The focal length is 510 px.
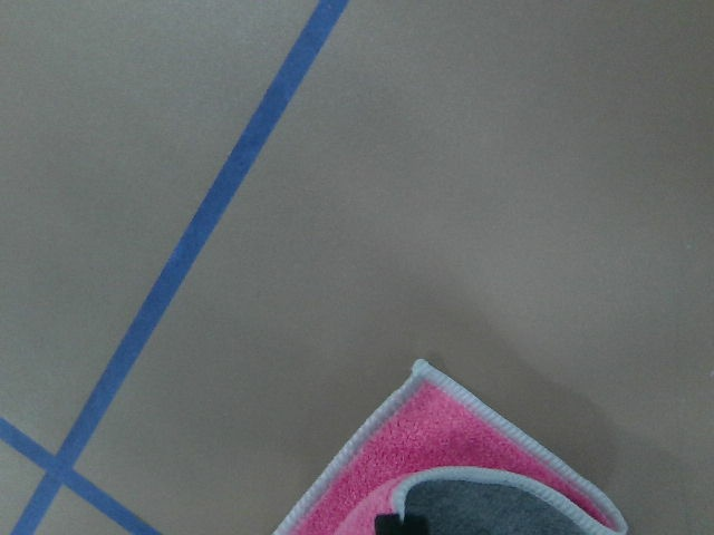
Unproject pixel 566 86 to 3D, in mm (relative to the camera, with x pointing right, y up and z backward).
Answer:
(78, 67, -193)

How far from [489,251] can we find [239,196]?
0.11 metres

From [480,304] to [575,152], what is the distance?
0.07 metres

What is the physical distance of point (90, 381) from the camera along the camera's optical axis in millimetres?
239

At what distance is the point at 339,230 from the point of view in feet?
0.70

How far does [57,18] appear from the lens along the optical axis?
21.8 cm

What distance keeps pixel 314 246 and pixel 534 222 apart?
89mm

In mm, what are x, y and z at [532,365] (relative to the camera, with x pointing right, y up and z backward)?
(71, -40, -209)

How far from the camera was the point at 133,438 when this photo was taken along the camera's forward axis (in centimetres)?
24.0

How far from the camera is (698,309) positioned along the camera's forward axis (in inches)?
7.74

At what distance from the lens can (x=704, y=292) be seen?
19.6 centimetres

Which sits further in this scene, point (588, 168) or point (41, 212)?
point (41, 212)

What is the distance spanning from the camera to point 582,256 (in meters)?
0.20

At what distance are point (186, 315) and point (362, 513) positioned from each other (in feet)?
0.36

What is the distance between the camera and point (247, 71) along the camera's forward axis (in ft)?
0.69

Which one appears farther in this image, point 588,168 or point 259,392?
point 259,392

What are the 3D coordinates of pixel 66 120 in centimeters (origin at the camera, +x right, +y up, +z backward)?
(-12.7, 6.3, -22.4)

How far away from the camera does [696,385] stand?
0.658ft

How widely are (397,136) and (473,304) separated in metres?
0.07

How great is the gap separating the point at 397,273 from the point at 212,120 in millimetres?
100

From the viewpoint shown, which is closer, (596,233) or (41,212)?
(596,233)
